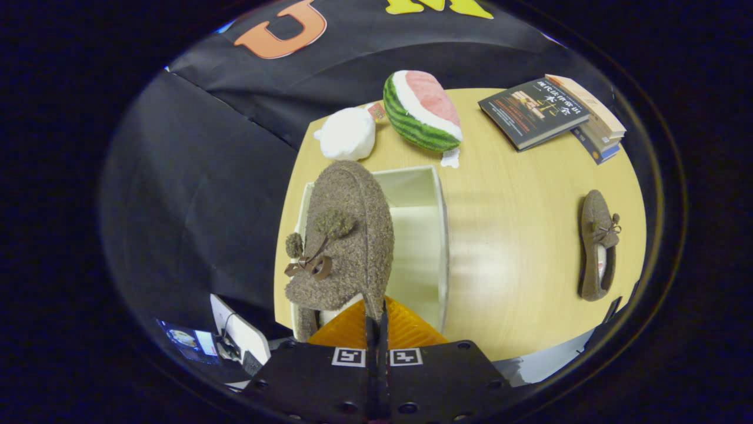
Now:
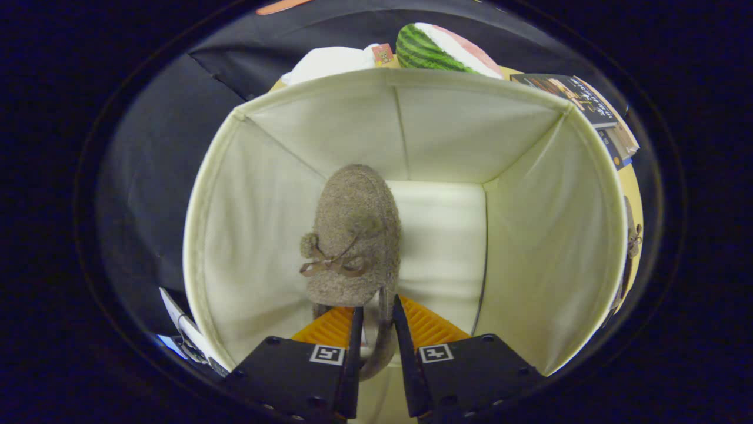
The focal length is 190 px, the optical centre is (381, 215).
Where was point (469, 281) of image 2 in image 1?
[434, 264]
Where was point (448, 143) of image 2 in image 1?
[402, 189]
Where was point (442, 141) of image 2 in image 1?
[398, 189]
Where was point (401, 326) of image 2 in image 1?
on the gripper
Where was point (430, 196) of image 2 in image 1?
[410, 215]
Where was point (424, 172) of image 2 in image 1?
[403, 202]
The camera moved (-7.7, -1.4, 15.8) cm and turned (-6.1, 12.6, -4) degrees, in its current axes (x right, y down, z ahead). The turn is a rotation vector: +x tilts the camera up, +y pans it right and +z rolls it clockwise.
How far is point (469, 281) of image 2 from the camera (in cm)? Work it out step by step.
Same point in image 1: (434, 264)
Lens distortion: too large to triangulate
Depth by eye ≈ 17.4 cm
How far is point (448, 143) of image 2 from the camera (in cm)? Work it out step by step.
Same point in image 1: (402, 189)
Lens distortion: too large to triangulate
Depth by eye ≈ 12.4 cm
